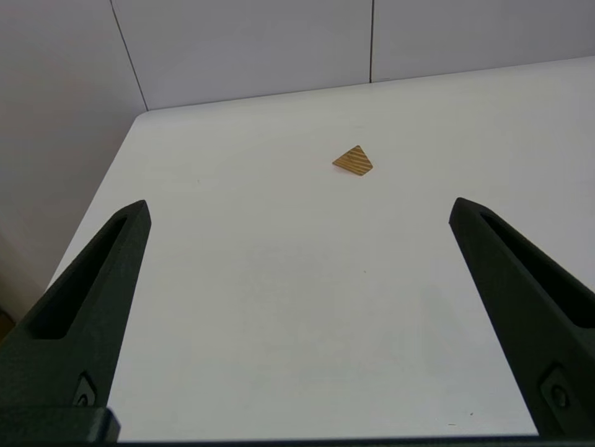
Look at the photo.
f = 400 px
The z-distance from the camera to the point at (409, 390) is 28.9cm.
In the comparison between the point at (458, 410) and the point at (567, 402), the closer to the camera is the point at (567, 402).
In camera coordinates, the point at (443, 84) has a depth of 68.2cm.
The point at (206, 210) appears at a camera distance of 47.1cm.
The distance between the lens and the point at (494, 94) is 64.0cm.
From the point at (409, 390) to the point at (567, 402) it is 23.3cm.
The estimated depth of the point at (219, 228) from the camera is 44.5cm.
